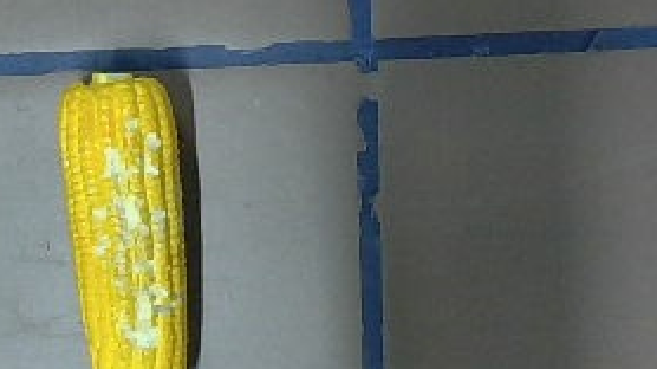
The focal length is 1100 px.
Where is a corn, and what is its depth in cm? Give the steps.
Position in the image: (119, 154)
Edge pixels: (77, 277), (186, 270)
Span in the image = √((186 - 77)² + (277 - 270)²) = 109 px
Actual span ≈ 4.7 cm
Depth = focal length · actual span / span in the image = 1100 · 4.7 / 109 = 47.4 cm
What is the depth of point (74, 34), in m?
0.495
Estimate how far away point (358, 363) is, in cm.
51.5
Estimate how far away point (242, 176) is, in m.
0.503
